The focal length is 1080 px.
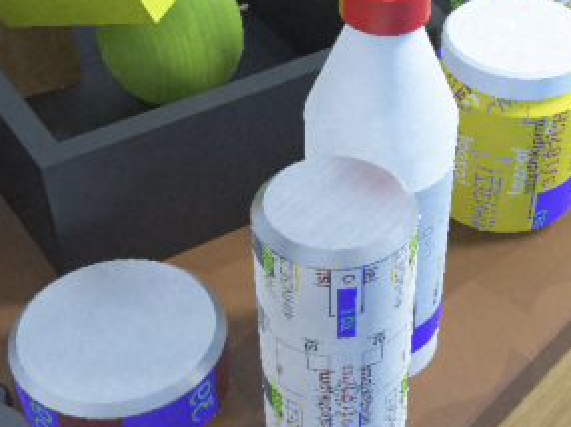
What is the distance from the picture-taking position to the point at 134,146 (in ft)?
1.524

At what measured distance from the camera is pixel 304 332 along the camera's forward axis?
33.9 centimetres

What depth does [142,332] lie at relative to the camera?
16.96 inches

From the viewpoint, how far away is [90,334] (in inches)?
16.97

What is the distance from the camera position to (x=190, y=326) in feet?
1.418

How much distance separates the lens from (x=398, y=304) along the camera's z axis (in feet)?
1.114

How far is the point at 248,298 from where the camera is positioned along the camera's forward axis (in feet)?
1.613

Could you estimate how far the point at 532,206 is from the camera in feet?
1.642

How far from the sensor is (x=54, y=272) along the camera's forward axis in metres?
0.509
